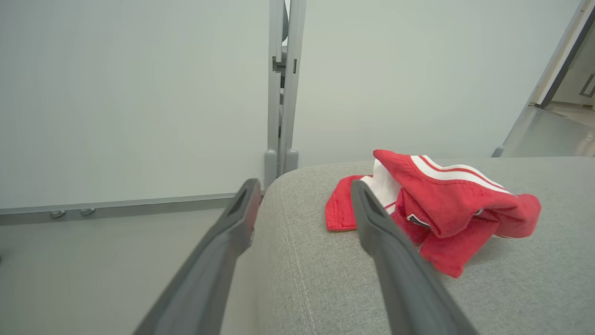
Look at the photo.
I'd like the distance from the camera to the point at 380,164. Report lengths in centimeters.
~31.4 centimeters
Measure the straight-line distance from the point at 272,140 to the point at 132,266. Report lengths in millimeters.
~485 millimeters
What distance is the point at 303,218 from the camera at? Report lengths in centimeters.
~31.2 centimeters
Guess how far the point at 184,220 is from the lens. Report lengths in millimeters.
~702 millimeters
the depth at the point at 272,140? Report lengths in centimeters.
~66.6 centimeters
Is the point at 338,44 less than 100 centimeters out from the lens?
yes
